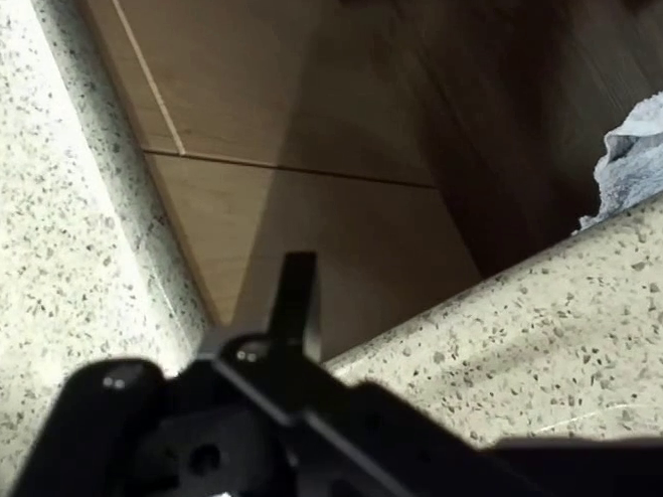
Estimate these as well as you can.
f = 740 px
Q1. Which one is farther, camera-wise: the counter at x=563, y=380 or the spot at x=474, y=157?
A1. the spot at x=474, y=157

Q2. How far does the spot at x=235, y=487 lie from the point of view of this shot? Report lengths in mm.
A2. approx. 120 millimeters

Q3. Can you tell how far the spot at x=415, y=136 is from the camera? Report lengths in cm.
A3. approx. 122.2 centimeters

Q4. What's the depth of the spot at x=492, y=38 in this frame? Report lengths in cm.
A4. approx. 119.2 centimeters

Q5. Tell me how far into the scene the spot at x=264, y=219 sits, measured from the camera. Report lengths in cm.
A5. approx. 60.2 centimeters

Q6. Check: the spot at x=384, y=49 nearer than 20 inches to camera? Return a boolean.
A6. false

